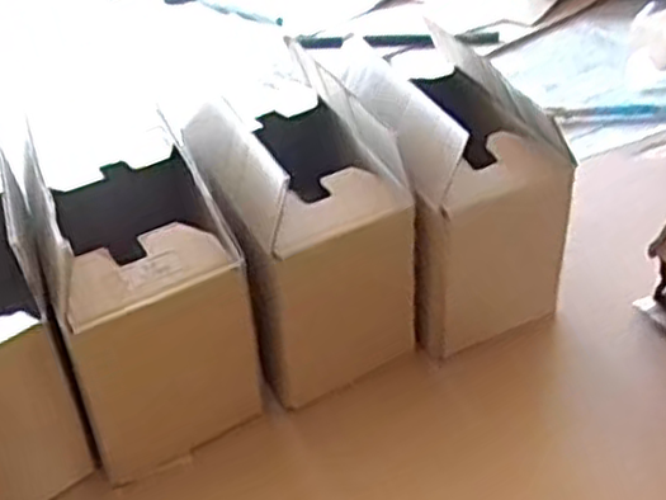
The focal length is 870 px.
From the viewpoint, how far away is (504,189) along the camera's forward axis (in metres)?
0.67

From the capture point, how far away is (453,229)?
2.192ft

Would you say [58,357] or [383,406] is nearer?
[58,357]

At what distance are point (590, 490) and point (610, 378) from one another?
10.9 centimetres

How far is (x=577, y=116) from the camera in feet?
8.68

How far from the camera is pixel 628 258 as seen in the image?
82.9cm

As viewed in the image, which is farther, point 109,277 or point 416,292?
point 416,292

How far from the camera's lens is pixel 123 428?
649 mm

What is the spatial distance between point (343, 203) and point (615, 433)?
28.0 cm

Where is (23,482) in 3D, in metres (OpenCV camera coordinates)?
(-0.226, 0.170, 0.645)

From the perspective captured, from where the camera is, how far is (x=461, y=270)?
2.288 feet

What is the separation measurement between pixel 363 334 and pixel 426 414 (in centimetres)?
8.7

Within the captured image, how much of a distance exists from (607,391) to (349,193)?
0.878ft

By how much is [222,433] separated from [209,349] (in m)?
0.09

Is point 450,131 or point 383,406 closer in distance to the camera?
point 450,131

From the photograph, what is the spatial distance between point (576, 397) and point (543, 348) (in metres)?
0.06

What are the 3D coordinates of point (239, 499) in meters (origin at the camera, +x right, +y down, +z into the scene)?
(-0.071, 0.188, 0.659)

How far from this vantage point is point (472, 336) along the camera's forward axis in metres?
0.75

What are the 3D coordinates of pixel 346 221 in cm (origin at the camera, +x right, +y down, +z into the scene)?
(1.1, -2.2, 66.4)

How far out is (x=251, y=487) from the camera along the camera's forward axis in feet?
2.19

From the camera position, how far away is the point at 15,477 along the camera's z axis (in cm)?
63.8
